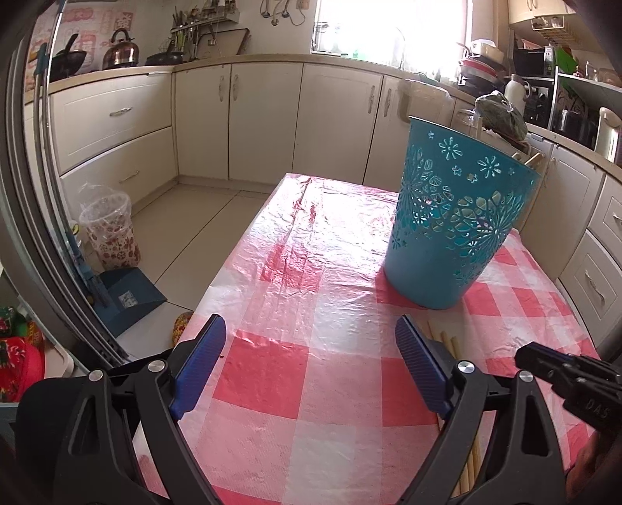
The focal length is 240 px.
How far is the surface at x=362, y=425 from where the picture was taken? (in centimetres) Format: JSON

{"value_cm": 12}

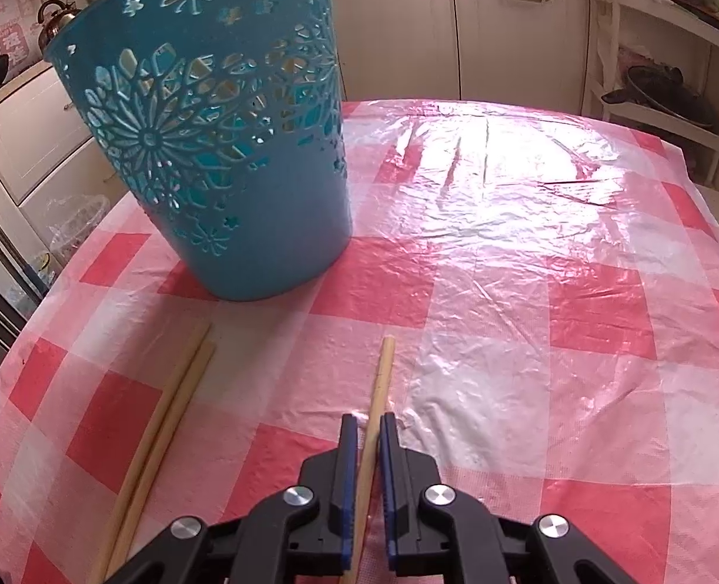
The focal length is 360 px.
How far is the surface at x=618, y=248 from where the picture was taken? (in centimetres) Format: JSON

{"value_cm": 16}

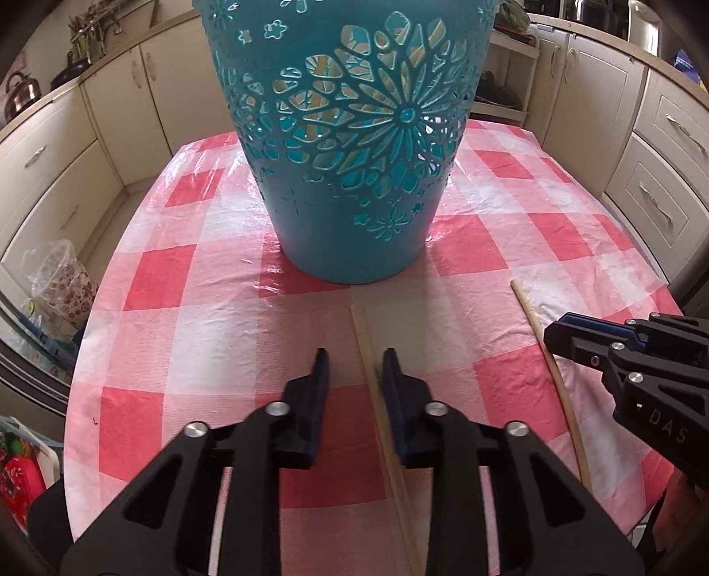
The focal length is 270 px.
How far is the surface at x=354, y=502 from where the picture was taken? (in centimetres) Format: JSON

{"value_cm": 9}

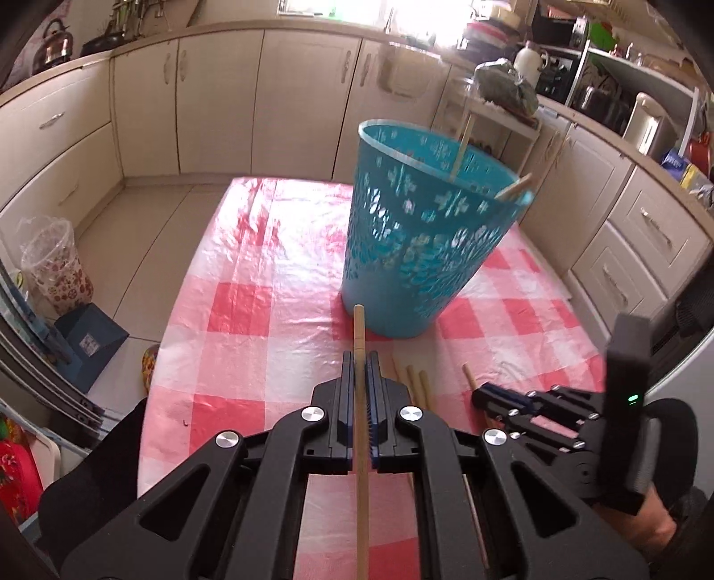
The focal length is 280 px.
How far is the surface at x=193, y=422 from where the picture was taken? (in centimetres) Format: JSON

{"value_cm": 15}

